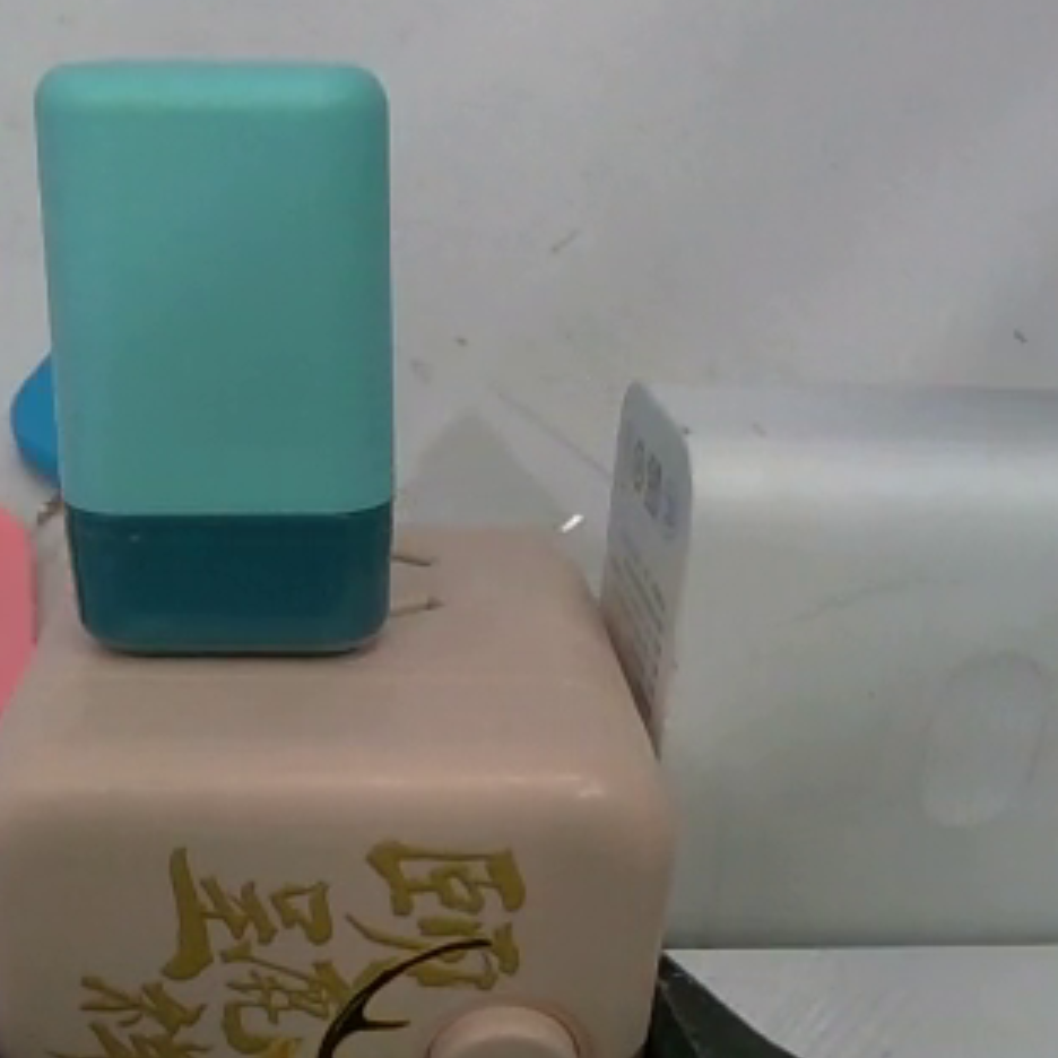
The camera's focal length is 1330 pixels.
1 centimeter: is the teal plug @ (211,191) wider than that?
Yes
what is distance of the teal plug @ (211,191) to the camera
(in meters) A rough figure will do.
0.09
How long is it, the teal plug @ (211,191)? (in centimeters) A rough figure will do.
4
